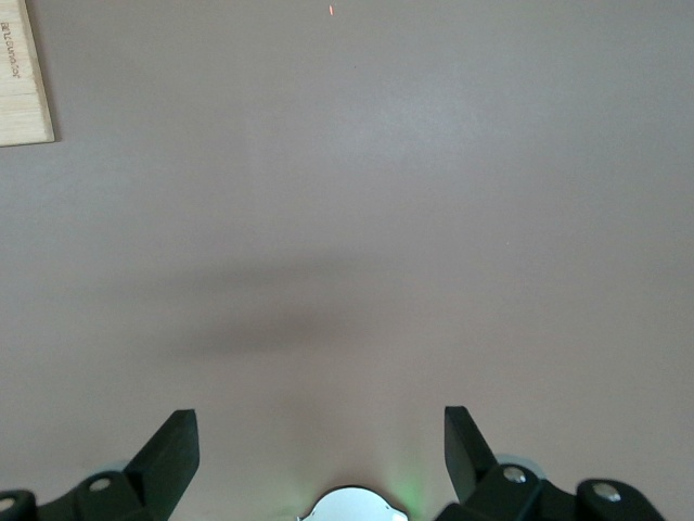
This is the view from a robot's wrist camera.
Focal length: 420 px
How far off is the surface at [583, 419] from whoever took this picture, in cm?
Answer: Approximately 67.9 cm
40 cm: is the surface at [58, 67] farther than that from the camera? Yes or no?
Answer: Yes
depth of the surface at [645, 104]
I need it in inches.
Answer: Approximately 22.9 in
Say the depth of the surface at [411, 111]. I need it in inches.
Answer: Approximately 23.2 in
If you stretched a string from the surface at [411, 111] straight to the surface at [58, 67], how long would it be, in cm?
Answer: Approximately 50.2 cm
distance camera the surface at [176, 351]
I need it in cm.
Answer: Approximately 66.7 cm
